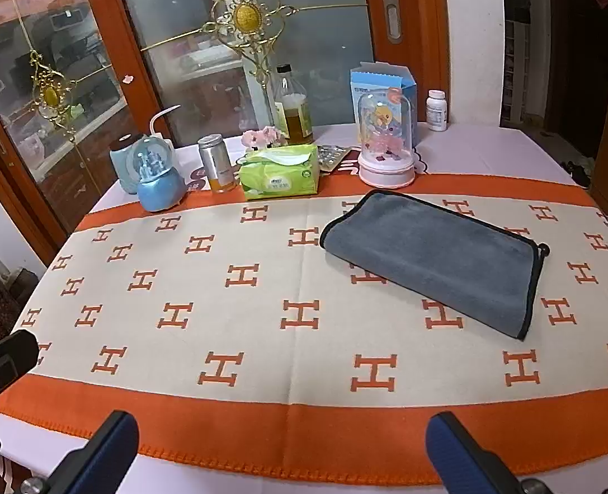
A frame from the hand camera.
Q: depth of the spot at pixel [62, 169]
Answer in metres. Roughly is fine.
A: 1.08 metres
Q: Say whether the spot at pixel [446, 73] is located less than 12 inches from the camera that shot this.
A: no
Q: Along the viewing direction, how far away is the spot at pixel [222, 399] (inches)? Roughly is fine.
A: 13 inches
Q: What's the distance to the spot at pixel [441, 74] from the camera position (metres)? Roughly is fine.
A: 0.77 metres
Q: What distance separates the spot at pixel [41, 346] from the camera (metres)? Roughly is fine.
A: 0.44 metres
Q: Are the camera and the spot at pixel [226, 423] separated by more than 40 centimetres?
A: no
